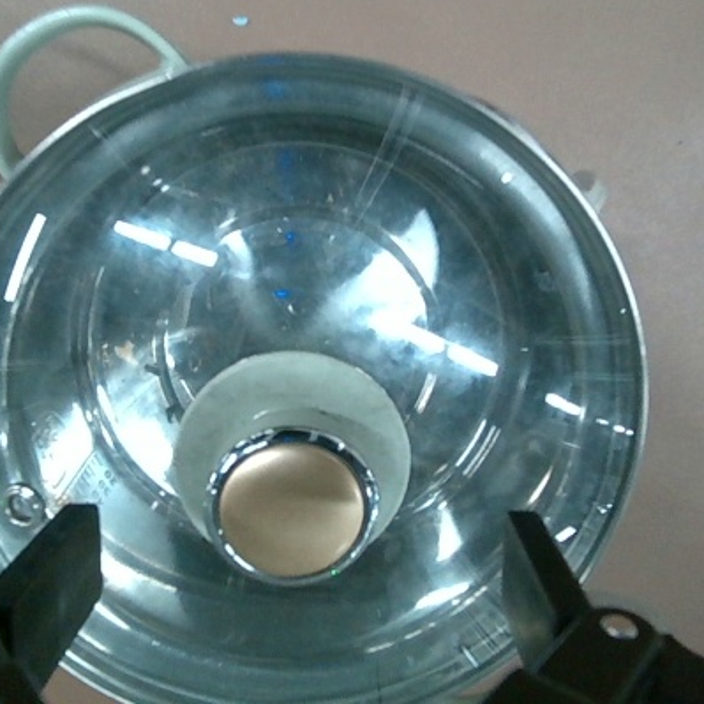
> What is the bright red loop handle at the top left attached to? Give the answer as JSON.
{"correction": "The loop handle at the top left is pale green, not bright red", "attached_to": "the pot under the glass lid"}
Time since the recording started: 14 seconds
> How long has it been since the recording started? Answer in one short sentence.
It has been 14 seconds since the recording started.
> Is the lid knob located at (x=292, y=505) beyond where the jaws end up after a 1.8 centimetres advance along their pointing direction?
no
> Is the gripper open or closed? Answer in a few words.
It is open.
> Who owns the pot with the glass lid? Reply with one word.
Unknown
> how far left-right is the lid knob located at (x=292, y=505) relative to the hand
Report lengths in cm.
left: 0.3 centimetres
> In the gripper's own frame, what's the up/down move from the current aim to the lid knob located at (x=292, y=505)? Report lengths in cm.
up: 0.7 centimetres
